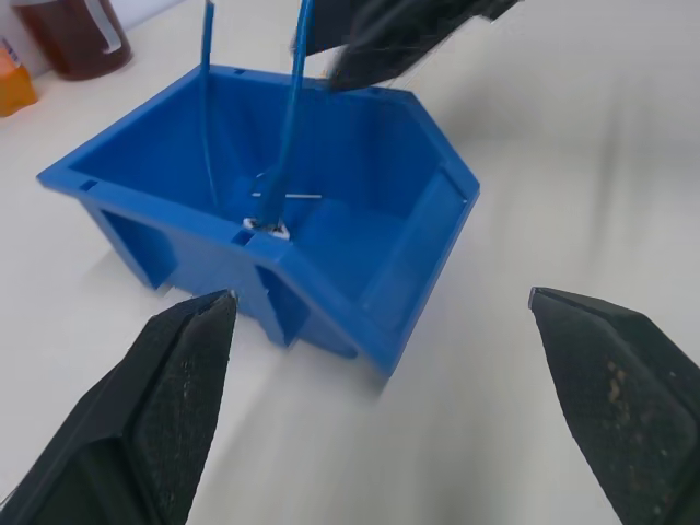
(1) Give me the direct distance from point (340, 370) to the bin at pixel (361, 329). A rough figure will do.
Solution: about 5 centimetres
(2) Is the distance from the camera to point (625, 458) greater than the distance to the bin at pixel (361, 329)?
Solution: no
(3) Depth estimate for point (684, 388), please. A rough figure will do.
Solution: about 6 centimetres
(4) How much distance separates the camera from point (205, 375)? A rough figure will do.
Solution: about 8 centimetres
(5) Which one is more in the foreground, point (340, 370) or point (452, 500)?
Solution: point (452, 500)
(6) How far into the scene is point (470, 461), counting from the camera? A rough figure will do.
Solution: about 17 centimetres
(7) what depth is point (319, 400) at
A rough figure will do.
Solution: about 20 centimetres
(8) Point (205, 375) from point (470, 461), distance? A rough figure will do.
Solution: about 13 centimetres
